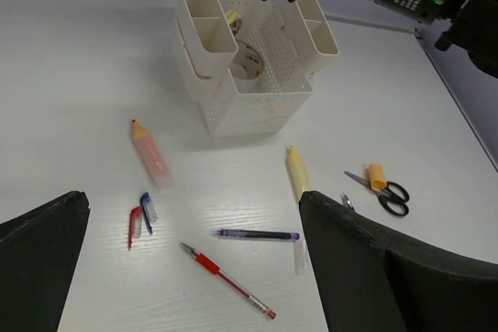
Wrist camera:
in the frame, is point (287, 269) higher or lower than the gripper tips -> lower
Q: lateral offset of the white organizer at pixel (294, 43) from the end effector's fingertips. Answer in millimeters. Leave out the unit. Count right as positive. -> +130
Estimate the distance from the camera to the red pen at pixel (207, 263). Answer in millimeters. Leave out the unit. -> 411
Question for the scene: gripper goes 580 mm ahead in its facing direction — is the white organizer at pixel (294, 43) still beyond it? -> no
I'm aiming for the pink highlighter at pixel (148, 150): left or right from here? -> left
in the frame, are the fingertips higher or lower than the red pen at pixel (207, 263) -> higher
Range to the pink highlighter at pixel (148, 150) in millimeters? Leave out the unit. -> 453
